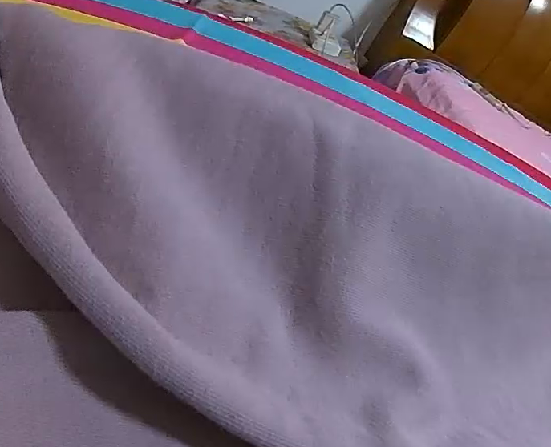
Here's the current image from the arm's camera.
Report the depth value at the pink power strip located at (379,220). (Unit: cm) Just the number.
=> No pink power strip in this image.
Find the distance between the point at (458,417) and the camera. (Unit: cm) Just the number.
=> 15.0
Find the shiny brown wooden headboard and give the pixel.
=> (541,14)
